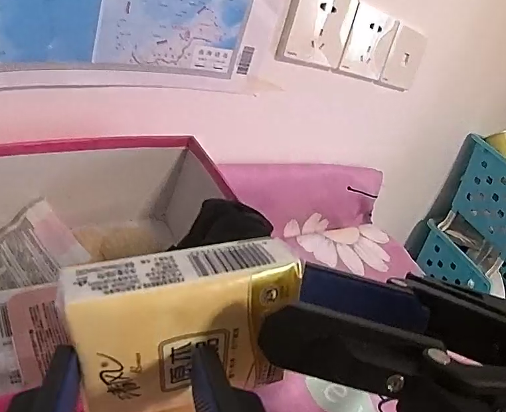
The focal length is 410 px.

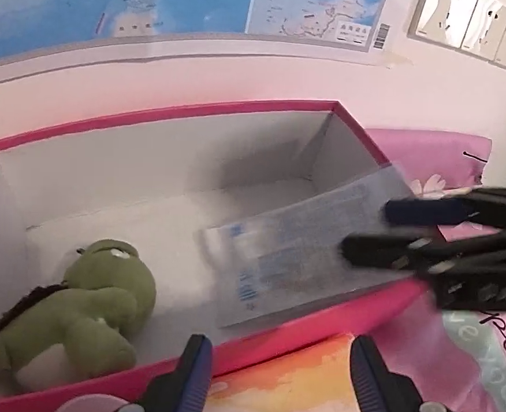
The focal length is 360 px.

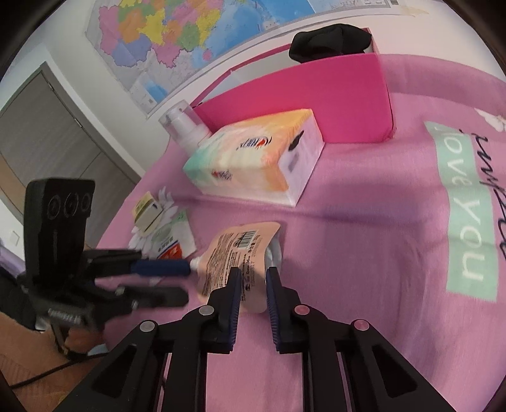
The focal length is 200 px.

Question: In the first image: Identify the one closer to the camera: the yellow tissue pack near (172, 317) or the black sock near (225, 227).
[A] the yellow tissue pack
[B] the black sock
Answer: A

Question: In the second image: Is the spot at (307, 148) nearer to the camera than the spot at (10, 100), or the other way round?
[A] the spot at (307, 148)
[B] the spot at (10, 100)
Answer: B

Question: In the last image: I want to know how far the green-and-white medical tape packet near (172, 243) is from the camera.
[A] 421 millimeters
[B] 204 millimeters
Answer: B

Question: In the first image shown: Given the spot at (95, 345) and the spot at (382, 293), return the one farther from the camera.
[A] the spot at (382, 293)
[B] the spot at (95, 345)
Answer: A

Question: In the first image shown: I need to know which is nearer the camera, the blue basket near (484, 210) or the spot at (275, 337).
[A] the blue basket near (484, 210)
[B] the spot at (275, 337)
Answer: B

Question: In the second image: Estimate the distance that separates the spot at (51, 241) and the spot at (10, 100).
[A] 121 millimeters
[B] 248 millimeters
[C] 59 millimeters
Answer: A

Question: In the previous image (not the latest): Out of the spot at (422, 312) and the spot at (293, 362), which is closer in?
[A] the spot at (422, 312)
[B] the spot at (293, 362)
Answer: B

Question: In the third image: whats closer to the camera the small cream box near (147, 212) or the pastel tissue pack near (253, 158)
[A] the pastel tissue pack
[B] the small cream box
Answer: A

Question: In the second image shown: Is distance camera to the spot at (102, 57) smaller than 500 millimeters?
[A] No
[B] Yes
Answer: B

